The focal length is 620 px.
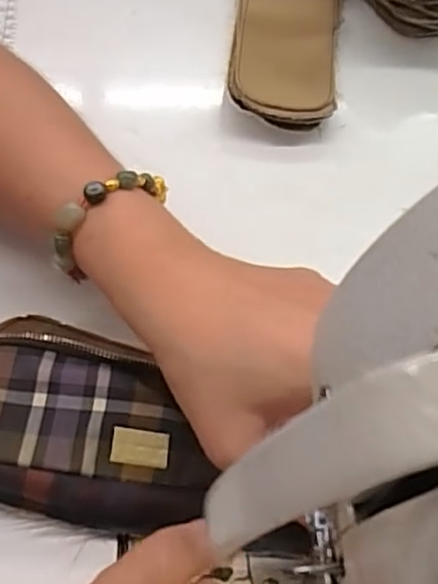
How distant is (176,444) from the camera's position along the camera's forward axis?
0.28 metres

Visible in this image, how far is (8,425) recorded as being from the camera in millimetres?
276

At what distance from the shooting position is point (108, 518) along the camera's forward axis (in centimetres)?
27.0

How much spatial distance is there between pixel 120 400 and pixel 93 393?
0.01m

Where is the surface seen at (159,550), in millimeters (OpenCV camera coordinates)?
(-21, 89, 224)

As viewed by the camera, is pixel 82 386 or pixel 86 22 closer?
pixel 82 386

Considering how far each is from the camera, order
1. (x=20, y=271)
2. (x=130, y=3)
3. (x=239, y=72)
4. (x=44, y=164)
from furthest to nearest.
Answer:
(x=130, y=3) → (x=239, y=72) → (x=20, y=271) → (x=44, y=164)

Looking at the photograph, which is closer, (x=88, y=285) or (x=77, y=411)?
(x=77, y=411)

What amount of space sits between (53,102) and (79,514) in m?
0.19

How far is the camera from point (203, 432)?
0.850 ft

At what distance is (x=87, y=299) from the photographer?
1.080 ft

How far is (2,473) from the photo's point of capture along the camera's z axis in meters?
0.27

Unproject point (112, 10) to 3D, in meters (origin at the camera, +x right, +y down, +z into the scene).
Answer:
(-0.083, -0.219, 0.464)

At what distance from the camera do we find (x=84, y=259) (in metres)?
0.27

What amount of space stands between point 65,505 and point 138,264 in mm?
105

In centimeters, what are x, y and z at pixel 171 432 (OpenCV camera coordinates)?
(-2.1, 6.2, 28.3)

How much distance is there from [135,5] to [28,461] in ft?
1.15

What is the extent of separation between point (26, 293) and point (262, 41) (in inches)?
9.87

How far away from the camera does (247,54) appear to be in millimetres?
428

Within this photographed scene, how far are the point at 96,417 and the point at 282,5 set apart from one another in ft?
1.11

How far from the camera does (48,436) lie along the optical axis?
27.7cm

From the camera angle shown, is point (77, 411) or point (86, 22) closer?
point (77, 411)

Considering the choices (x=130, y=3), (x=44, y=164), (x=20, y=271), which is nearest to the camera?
(x=44, y=164)
